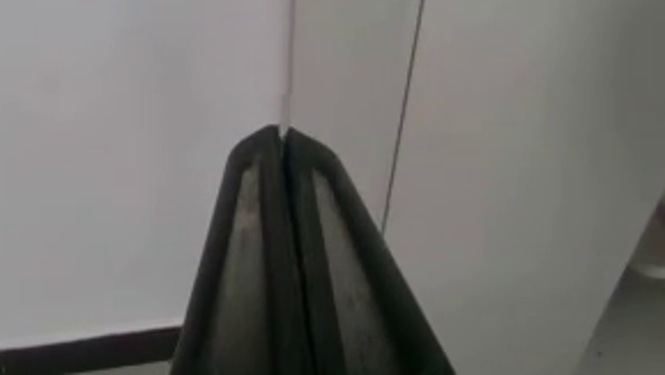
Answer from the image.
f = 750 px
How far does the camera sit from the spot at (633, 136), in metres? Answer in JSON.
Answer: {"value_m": 0.611}
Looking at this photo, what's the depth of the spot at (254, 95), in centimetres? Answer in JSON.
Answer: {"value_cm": 83.9}
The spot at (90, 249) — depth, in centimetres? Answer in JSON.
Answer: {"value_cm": 92.6}
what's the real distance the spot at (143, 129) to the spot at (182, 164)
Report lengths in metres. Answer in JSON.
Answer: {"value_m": 0.071}
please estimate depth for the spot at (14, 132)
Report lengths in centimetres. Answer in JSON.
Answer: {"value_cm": 78.0}
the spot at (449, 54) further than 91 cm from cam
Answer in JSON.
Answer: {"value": false}
